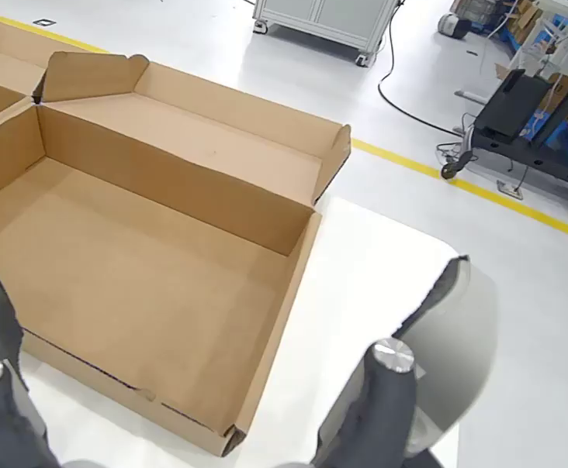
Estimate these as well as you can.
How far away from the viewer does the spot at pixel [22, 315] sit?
The distance from the camera to the spot at pixel [22, 315] is 27.0 centimetres.
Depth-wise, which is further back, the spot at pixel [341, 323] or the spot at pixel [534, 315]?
In this photo, of the spot at pixel [341, 323] and the spot at pixel [534, 315], the more distant one is the spot at pixel [534, 315].
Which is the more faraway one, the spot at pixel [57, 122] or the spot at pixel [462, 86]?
Of the spot at pixel [57, 122] and the spot at pixel [462, 86], the one with the larger depth is the spot at pixel [462, 86].
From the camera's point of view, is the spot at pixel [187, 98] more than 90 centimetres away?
no
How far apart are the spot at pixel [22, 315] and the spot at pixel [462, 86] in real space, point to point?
The actual distance between the spot at pixel [22, 315] and the spot at pixel [462, 86] is close to 295.2 centimetres.
